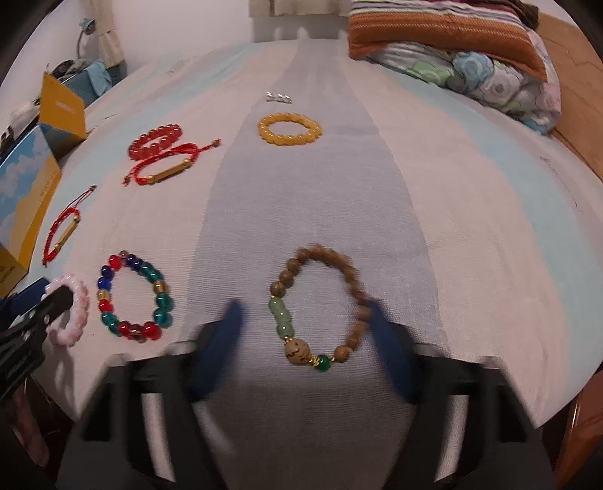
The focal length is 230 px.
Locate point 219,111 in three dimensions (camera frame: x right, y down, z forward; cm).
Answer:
(-12.1, -18.3, 26.4)

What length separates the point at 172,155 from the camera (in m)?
0.193

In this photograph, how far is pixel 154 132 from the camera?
22.8cm

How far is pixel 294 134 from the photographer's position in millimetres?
212

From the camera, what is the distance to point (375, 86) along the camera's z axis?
37.2 cm

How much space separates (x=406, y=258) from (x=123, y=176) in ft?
0.894

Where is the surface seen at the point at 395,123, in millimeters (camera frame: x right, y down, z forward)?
(106, -148, 240)

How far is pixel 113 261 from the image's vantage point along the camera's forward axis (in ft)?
0.394

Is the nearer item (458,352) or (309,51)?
(458,352)

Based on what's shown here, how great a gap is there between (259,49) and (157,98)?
0.562 metres

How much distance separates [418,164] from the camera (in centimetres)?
18.7

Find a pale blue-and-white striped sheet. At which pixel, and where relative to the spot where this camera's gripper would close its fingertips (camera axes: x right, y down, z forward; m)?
(452,196), offset (0.120, -0.077, 0.035)

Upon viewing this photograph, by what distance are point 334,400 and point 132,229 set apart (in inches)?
6.94

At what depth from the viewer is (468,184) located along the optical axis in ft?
0.575

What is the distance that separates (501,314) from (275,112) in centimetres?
30.1

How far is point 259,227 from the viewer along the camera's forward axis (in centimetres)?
14.3

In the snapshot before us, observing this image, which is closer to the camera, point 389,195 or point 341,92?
point 389,195

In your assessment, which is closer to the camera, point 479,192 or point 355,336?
point 355,336
